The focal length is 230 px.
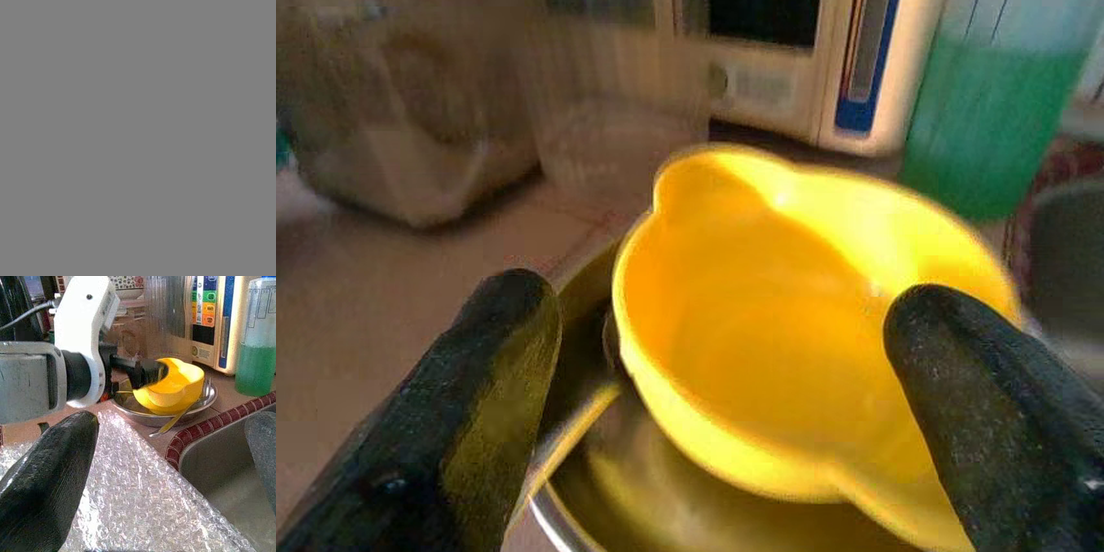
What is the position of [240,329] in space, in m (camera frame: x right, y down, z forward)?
(0.165, -0.136, 0.359)

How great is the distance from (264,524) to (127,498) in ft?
0.87

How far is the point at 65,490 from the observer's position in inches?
2.68

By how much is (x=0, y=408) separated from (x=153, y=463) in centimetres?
13.8

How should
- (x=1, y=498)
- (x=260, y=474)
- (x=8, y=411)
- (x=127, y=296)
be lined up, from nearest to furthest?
(x=1, y=498), (x=260, y=474), (x=8, y=411), (x=127, y=296)

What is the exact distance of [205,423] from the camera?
1.049ft

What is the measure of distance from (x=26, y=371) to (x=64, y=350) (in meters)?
0.05

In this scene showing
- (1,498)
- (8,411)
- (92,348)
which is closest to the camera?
(1,498)

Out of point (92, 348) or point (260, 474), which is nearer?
point (260, 474)

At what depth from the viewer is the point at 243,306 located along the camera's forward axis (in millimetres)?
344

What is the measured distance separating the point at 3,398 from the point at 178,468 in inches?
7.35

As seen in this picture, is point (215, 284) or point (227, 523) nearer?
point (227, 523)

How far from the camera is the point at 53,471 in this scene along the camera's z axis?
63 mm

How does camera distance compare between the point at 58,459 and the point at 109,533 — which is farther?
the point at 109,533

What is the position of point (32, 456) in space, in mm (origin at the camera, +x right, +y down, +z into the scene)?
(-29, 12, 66)

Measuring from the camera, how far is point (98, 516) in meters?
0.18

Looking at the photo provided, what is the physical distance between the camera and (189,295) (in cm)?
42.1

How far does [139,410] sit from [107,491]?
0.16 m

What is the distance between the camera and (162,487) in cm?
20.1

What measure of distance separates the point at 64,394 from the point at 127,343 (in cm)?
31.7

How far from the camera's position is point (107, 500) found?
19.5 centimetres

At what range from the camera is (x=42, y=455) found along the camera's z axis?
0.07 metres

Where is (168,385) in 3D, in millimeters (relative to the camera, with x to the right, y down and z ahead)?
(43, -40, 325)
